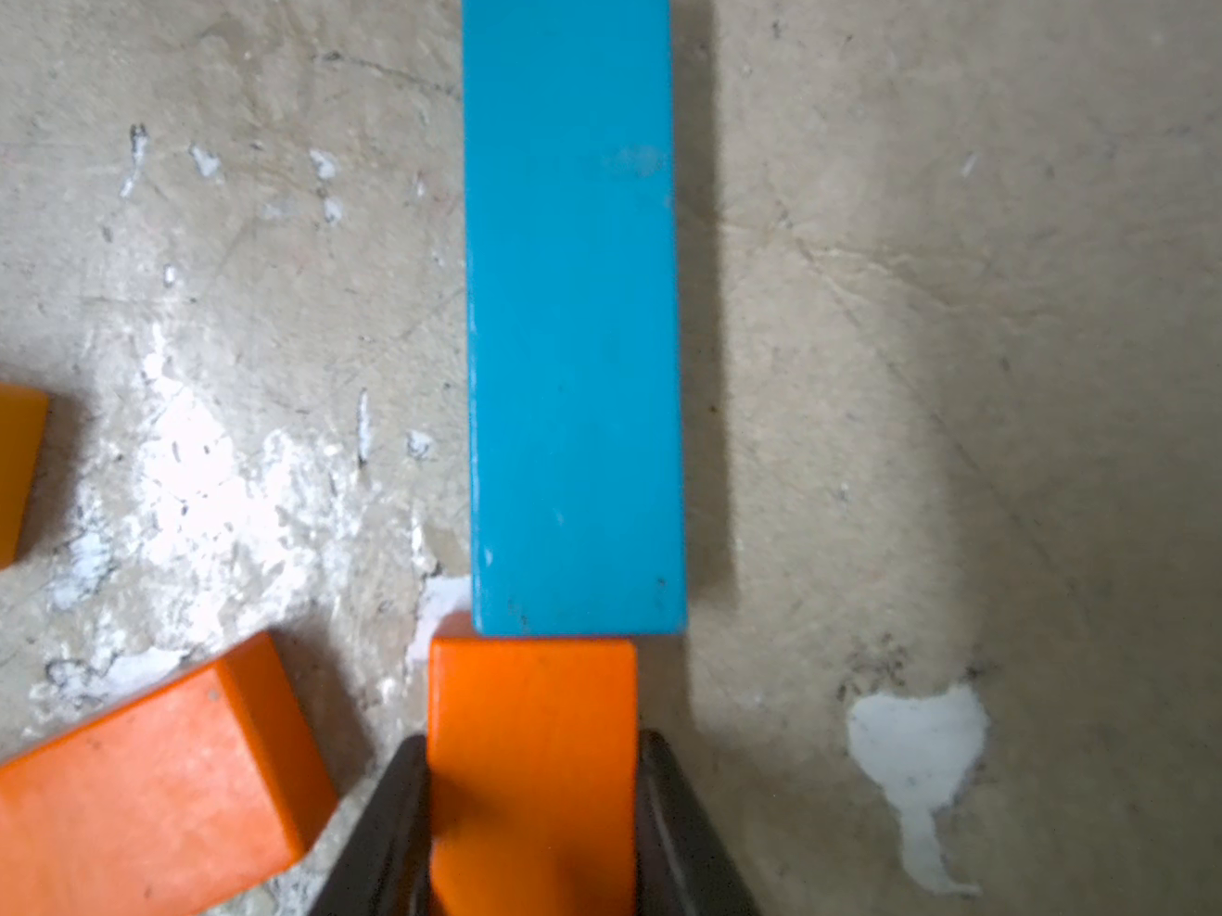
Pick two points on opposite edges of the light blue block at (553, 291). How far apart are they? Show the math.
Physical size ~ 2.8 cm
Opposite edges: (468, 294), (676, 288)
Size in pixels = sqrt((676 - 468)**2 + (294 - 288)**2) = 208 px
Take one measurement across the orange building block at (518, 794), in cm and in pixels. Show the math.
Physical size ~ 2.7 cm
Opposite edges: (431, 794), (633, 794)
Size in pixels = 633 - 431 = 202 px
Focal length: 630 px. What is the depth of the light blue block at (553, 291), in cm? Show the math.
Distance from the camera = focal length * physical size / size in pixels = 630 * 2.8 / 208 = 8.5 cm
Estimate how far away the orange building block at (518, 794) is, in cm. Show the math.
Distance from the camera = focal length * physical size / size in pixels = 630 * 2.7 / 202 = 8.4 cm
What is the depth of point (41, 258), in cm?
10.5
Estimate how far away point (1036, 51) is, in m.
0.10
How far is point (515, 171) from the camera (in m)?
0.09
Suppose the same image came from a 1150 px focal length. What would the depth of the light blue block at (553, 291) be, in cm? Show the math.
Distance from the camera = focal length * physical size / size in pixels = 1150 * 2.8 / 208 = 15.5 cm
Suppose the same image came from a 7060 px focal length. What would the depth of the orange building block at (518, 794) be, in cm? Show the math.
Distance from the camera = focal length * physical size / size in pixels = 7060 * 2.7 / 202 = 94.4 cm
